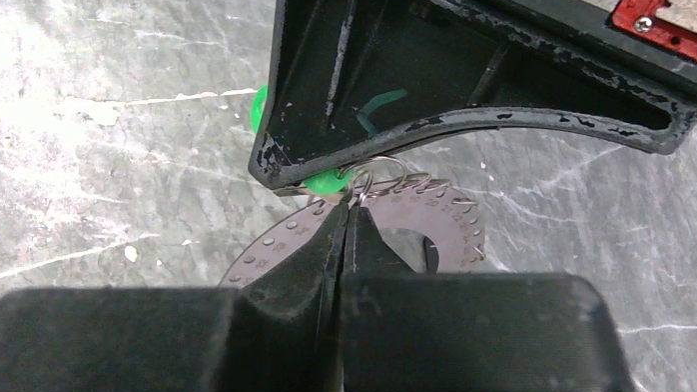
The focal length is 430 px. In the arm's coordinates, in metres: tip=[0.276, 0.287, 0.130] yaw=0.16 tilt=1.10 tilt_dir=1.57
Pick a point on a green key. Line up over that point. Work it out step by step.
Green key: pixel (327, 183)
Going straight down, the gripper lands at: (301, 232)
Error right in the image ~ -0.011 m (measured parallel to the ground, though from here the point appears right of the landing spot)
Error up in the image ~ 0.010 m
Image right, in the arm's axes = (cos(yaw), sin(yaw)) = (cos(0.16), sin(0.16)) = (0.987, 0.159)
Image up, in the arm's axes = (-sin(yaw), cos(yaw)) = (-0.159, 0.987)
Move = error right * image right + error up * image up = -0.011 * (0.987, 0.159) + 0.010 * (-0.159, 0.987) = (-0.012, 0.008) m
Goal = tip + move = (0.276, 0.287) + (-0.012, 0.008) = (0.264, 0.295) m
Length of the move = sqrt((-0.012)**2 + 0.008**2) = 0.014 m
Lined up already (within 0.02 m)? 0.014 < 0.02, so yes
